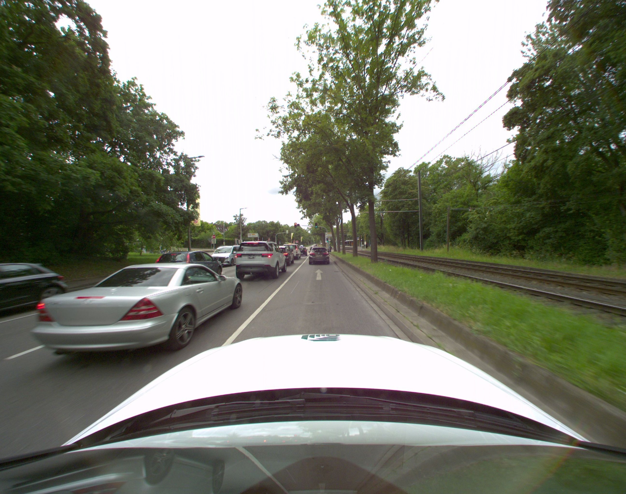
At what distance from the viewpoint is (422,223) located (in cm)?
3683

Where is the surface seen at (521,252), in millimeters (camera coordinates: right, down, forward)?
(17048, 552, 19588)

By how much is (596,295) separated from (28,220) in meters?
31.6

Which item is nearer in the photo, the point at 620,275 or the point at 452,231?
the point at 620,275

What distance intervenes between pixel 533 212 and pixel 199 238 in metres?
82.7

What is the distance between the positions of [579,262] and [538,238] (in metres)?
5.59

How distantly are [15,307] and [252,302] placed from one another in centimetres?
611

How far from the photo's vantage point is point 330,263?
66.8 feet

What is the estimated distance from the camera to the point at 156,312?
322 centimetres

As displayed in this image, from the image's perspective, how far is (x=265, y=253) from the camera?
1073cm

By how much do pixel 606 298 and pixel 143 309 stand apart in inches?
404

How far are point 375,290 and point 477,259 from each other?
1442 centimetres

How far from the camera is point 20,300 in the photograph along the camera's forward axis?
626 centimetres

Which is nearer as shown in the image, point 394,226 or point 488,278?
point 488,278

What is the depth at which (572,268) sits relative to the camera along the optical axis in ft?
36.2

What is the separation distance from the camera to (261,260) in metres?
10.7

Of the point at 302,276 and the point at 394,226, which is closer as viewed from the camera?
the point at 302,276

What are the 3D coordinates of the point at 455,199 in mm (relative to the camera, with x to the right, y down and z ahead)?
(16286, -5433, 27632)

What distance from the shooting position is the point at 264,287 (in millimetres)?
8968

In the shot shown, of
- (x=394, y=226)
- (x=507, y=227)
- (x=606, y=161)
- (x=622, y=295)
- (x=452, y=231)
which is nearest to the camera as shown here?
(x=622, y=295)

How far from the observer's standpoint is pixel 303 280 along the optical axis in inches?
404

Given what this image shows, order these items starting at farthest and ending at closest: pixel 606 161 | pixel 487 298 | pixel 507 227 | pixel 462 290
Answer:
pixel 507 227 → pixel 606 161 → pixel 462 290 → pixel 487 298

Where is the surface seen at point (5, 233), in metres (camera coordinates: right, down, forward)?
(-15.74, -0.59, 11.84)
